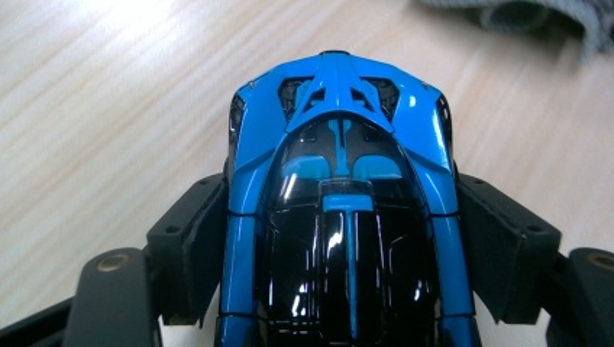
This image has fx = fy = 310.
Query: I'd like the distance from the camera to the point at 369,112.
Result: The depth is 82mm.
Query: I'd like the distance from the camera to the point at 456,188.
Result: The depth is 79mm.
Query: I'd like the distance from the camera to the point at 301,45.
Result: The depth is 133mm.
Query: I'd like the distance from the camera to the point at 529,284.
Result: The depth is 62mm.
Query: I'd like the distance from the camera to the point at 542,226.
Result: The depth is 62mm.
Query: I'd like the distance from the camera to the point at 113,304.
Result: The depth is 51mm.
